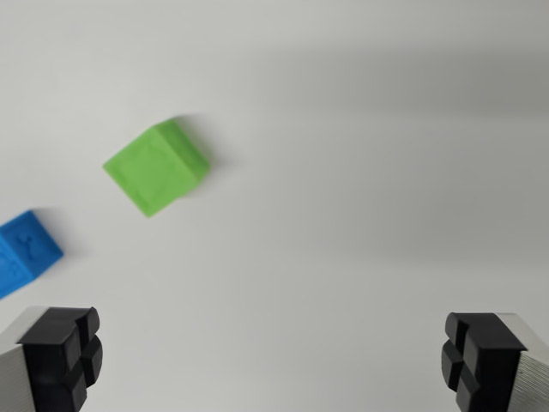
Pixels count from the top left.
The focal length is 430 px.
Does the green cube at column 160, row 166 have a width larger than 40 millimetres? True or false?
true
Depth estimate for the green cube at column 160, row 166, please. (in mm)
344 millimetres
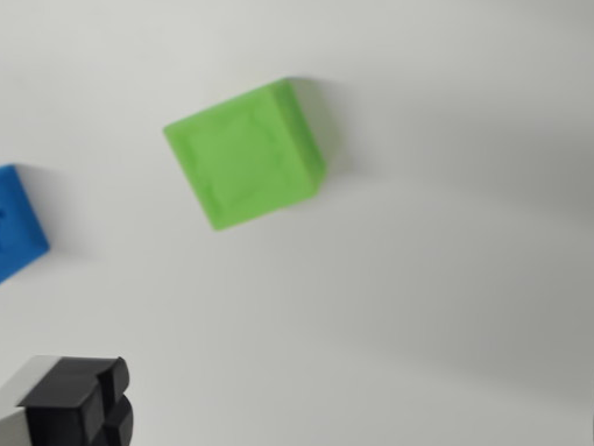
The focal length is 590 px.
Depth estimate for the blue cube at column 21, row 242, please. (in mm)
321 millimetres
